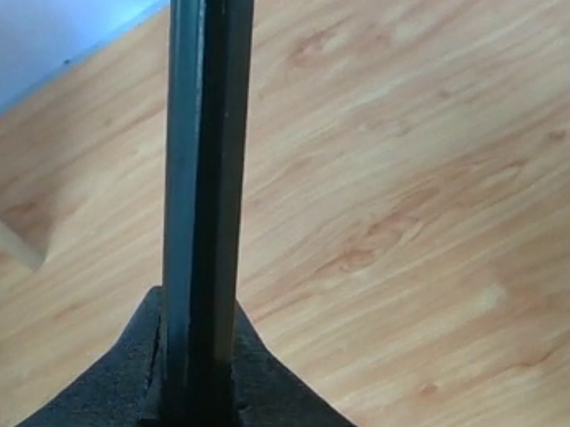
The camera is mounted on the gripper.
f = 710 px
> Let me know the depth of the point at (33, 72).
711 millimetres
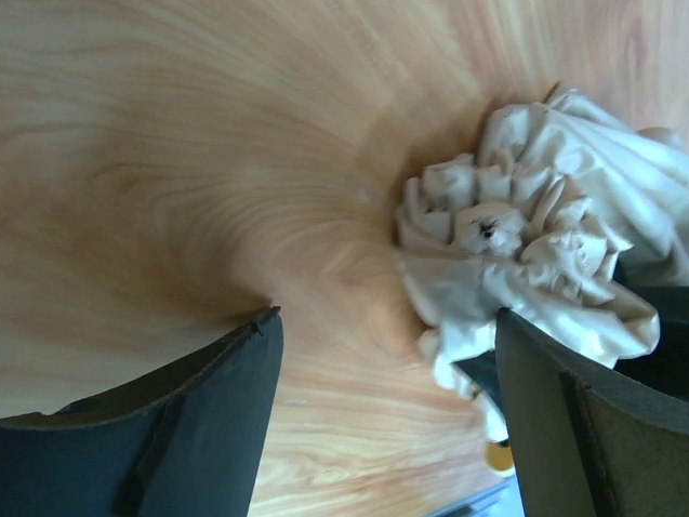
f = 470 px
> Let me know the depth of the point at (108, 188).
101 millimetres
